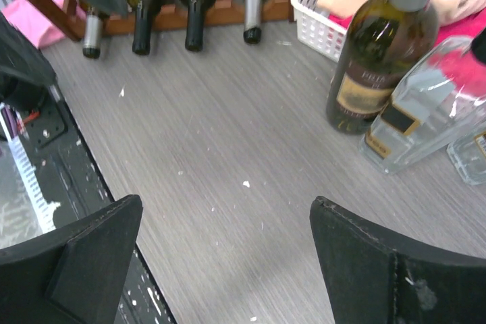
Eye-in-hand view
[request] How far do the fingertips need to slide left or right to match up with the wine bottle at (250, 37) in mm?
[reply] right by 36
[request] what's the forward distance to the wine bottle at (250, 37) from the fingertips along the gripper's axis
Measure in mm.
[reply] 358
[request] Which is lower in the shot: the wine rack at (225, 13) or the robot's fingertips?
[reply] the robot's fingertips
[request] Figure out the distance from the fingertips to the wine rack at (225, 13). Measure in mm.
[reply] 426
